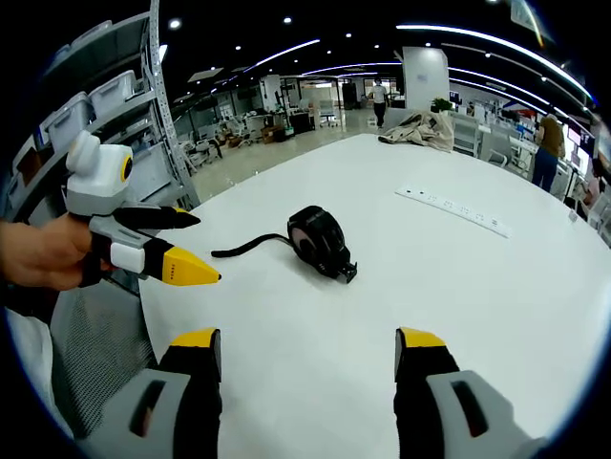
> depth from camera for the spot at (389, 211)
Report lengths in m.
That's 0.395 m.
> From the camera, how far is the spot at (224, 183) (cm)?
It's 278.4 cm away.
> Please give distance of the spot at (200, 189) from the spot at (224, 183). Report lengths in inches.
Somewhere around 18.3 in.
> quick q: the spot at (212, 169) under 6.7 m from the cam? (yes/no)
yes
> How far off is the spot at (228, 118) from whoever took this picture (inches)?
It's about 186.1 in away.
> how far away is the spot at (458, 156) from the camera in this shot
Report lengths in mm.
About 665 mm.
